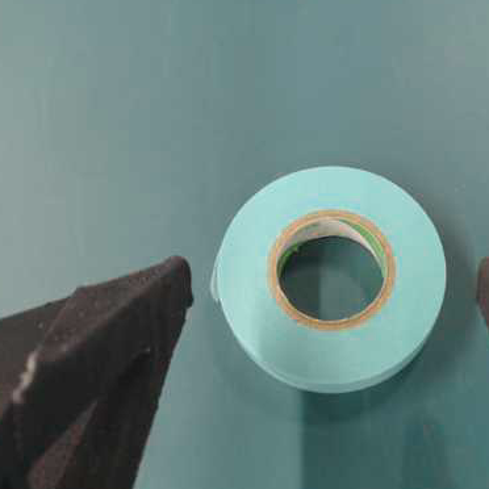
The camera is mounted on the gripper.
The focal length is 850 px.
The span of the tape at (316, 354) from edge to edge is 54 mm.
The distance from the camera to the tape at (316, 354) comes out to 192 mm.
